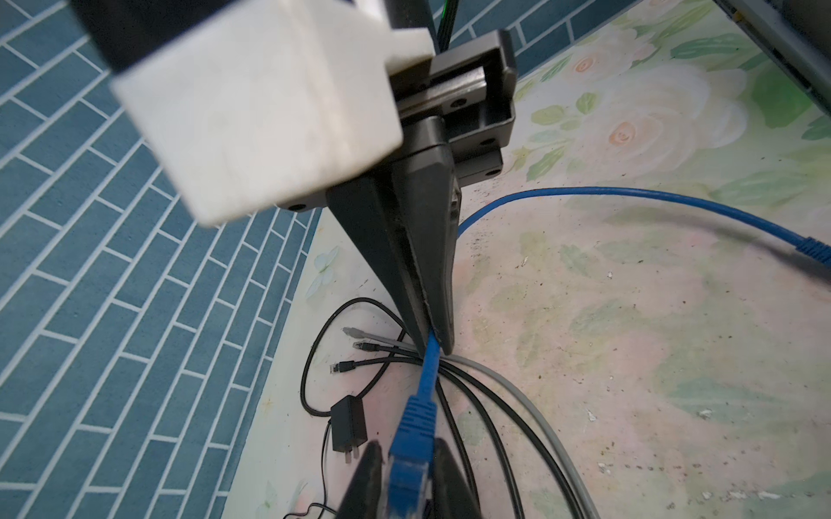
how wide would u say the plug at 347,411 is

4.1 cm

